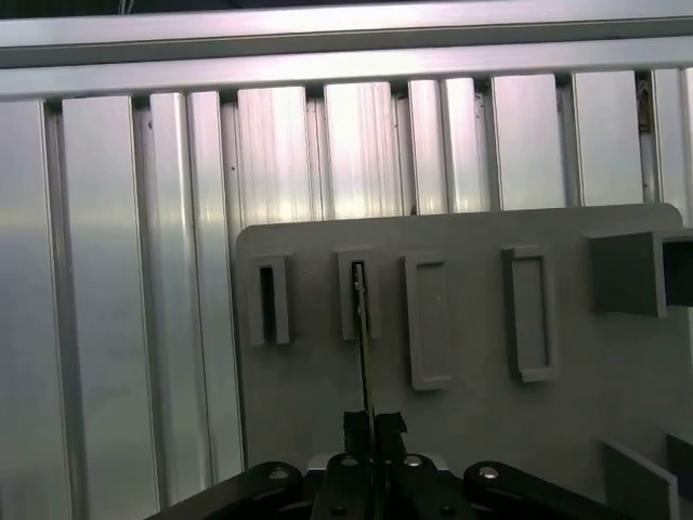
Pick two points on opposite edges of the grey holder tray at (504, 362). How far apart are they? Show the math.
Real size ≈ 11.5 cm
Edges: (463, 215), (463, 470)
Size in the image = 470 − 215 = 255 px
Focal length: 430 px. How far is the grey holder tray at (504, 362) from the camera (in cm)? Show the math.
Distance from the camera = focal length × real size ÷ size in the image = 430 × 11.5 ÷ 255 = 19.4 cm
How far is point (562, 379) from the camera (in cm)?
19.4
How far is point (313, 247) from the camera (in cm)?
19.0
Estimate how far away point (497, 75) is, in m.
0.20
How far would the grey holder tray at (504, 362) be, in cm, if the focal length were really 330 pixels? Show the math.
Distance from the camera = focal length × real size ÷ size in the image = 330 × 11.5 ÷ 255 = 14.9 cm
